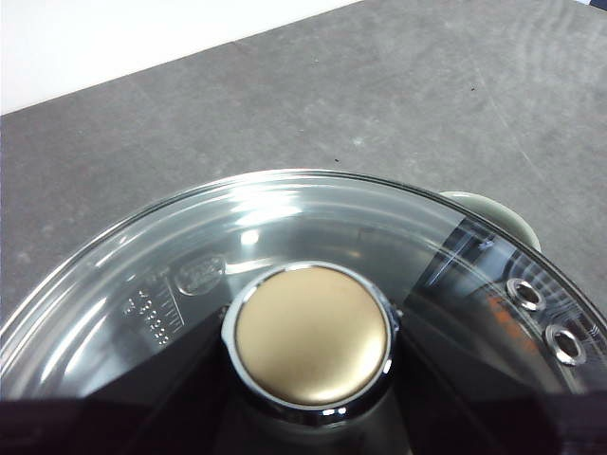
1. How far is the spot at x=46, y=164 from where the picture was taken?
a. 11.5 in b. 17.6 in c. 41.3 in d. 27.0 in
b. 17.6 in
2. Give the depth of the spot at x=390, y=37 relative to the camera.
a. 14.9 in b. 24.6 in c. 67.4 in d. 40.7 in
b. 24.6 in
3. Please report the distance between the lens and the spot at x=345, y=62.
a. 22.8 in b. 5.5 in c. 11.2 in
a. 22.8 in
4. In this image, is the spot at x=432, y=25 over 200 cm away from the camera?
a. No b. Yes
a. No
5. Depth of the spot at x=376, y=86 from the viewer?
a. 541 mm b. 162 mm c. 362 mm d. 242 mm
a. 541 mm
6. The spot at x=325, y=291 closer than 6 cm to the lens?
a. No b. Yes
a. No
